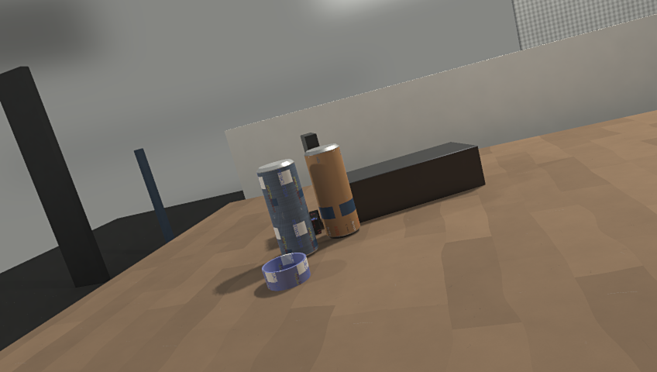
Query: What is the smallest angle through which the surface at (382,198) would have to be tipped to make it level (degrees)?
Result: ~90 degrees
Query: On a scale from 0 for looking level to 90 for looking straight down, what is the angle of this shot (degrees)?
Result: ~11 degrees
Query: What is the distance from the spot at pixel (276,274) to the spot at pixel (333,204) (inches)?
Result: ~6.2 in
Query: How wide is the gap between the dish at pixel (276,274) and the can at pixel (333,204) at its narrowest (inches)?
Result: ~3.8 in
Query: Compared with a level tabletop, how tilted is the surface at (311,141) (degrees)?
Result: ~90 degrees
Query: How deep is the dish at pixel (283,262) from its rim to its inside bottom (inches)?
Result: ~0.8 in
